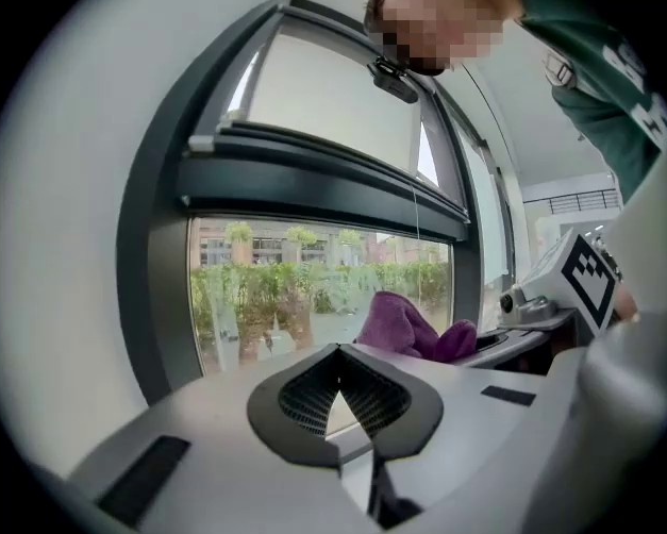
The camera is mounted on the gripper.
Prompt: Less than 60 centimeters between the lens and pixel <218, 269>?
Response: yes

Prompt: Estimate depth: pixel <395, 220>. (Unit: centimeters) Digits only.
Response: 31.3

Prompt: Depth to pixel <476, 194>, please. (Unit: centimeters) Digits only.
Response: 51.2

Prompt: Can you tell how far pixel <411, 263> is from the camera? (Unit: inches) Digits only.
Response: 18.4

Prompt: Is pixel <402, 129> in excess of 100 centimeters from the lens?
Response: no

